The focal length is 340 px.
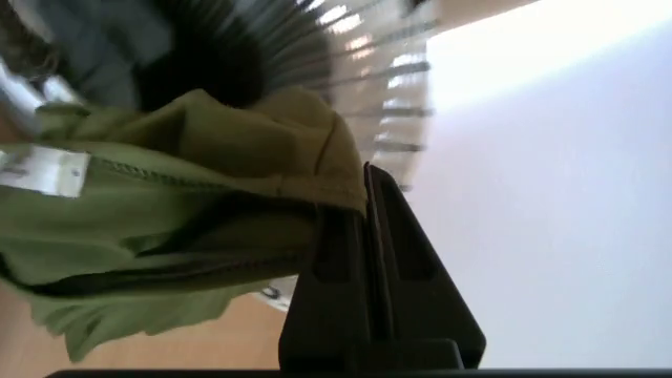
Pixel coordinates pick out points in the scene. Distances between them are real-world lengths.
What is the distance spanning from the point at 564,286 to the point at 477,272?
0.461ft

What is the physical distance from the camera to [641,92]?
50.3 centimetres

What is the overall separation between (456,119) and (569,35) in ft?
0.767

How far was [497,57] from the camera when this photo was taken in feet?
2.199

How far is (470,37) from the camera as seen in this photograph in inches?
28.07

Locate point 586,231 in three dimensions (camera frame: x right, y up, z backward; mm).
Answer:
(389, -62, -523)

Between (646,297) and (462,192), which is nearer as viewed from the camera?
(646,297)

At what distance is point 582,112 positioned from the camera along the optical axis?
554mm

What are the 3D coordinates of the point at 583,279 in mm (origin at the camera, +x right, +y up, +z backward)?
(380, -135, -518)

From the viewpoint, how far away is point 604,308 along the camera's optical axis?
1.627 feet

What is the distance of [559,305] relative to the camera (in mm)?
534

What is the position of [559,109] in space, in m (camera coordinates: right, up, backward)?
(0.384, 0.139, -0.579)

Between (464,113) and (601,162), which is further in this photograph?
(464,113)

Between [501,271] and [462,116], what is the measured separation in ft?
1.047

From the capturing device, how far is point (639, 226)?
1.581 ft

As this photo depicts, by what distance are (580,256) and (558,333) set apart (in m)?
0.125

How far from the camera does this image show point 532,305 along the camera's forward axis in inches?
22.00

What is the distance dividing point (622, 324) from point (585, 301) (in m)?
0.048

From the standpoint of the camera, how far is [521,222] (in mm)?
595

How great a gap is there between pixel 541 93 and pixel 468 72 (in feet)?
0.518
